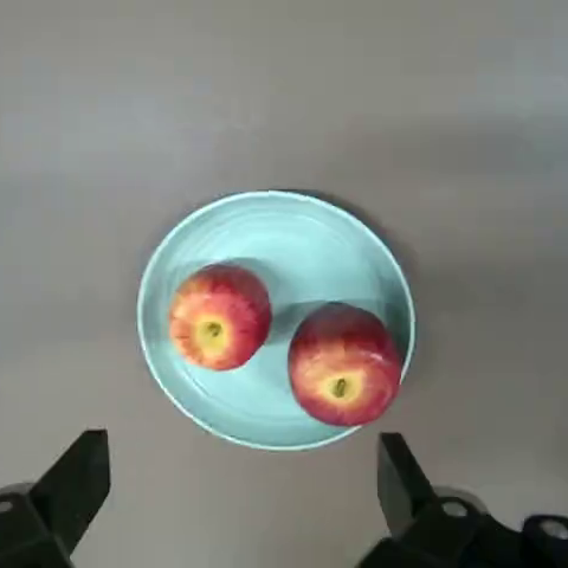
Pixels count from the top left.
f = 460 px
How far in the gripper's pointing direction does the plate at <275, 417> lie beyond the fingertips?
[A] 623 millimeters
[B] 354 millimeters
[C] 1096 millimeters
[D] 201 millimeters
[D] 201 millimeters
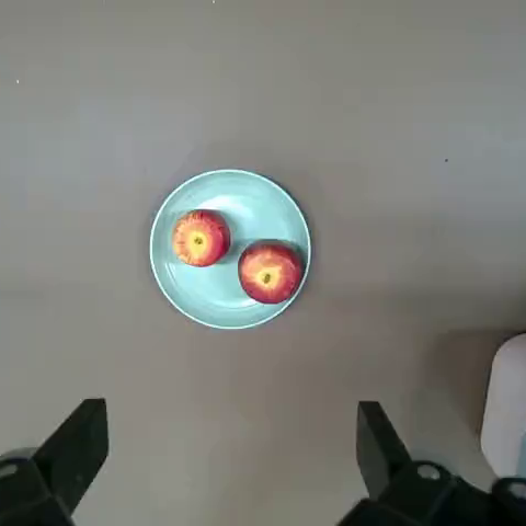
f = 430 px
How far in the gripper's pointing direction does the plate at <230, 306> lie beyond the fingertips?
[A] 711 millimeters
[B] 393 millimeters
[B] 393 millimeters
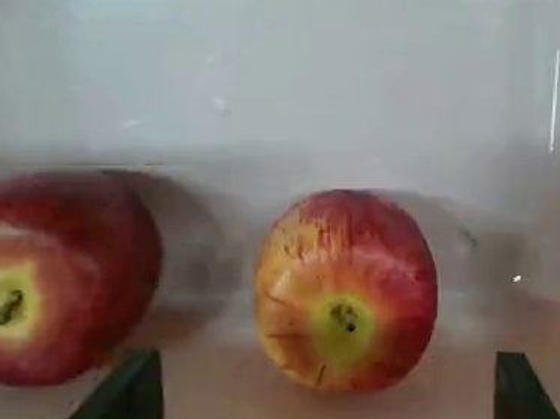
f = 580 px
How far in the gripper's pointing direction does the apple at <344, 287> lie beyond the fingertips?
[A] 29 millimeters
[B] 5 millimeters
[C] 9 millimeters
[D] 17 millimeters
[A] 29 millimeters
